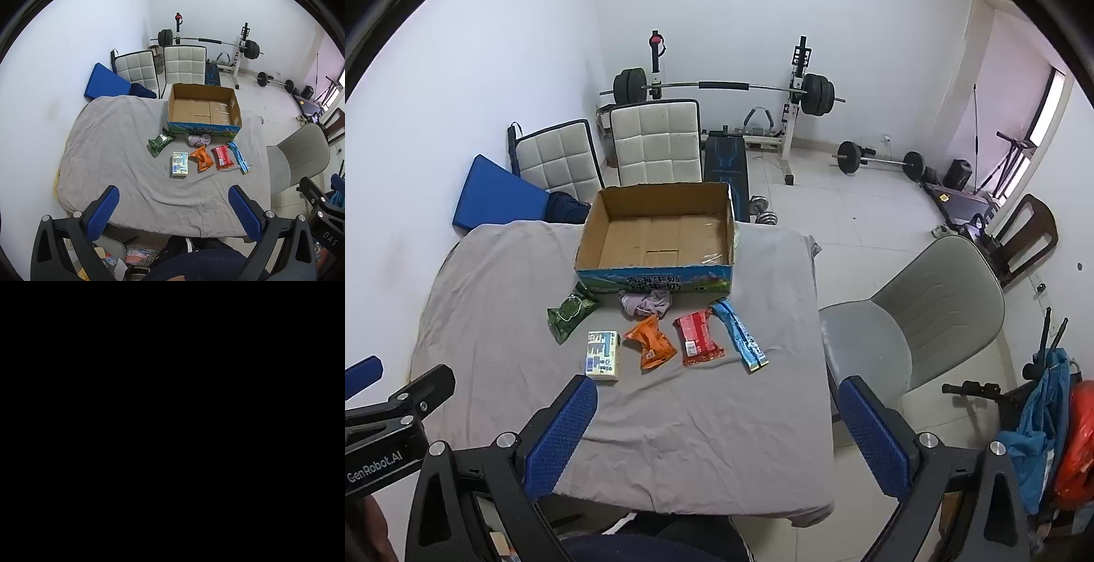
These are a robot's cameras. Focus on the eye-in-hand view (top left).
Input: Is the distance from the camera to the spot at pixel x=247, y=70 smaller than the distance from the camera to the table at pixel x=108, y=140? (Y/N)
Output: N
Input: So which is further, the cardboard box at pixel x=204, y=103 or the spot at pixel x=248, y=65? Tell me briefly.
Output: The spot at pixel x=248, y=65 lies farther out.
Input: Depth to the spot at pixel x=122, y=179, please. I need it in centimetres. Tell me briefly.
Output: Somewhere near 53.7 cm.
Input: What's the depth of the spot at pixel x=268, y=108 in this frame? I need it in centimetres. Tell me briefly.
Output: 159.8 cm from the camera.
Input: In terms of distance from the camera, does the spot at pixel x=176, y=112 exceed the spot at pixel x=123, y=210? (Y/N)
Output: Y
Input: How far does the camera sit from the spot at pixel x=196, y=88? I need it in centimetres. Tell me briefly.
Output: About 64.5 cm.
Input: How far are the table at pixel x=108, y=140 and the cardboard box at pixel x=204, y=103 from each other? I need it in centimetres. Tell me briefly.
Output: Approximately 55.1 cm.
